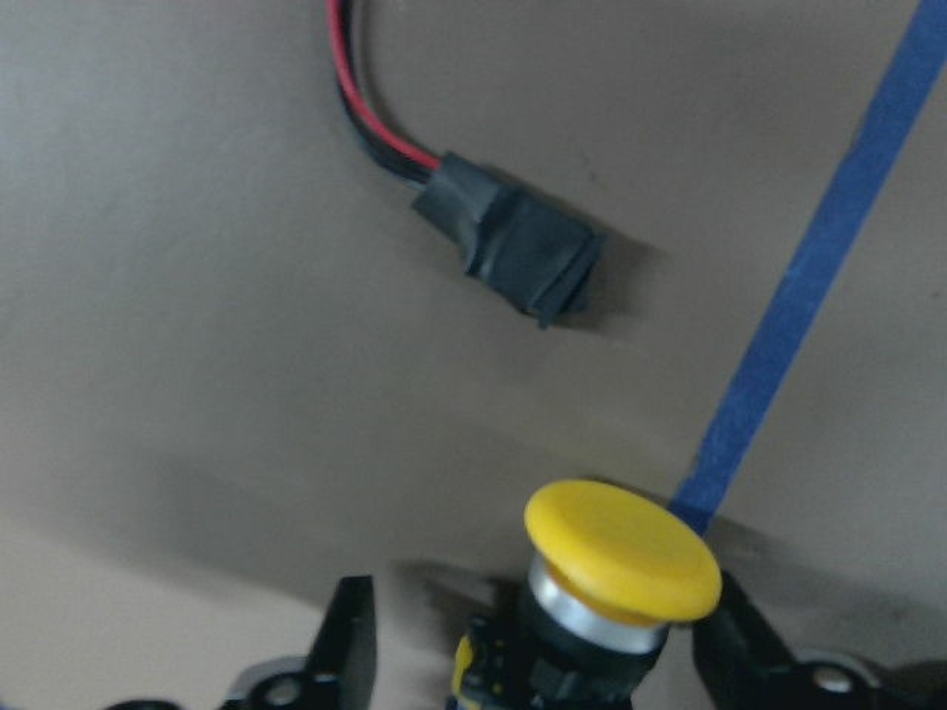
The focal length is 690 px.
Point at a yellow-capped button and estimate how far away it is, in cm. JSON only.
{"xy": [616, 550], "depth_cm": 12.1}
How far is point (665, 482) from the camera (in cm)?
15.1
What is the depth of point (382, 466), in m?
0.15
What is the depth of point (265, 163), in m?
0.14
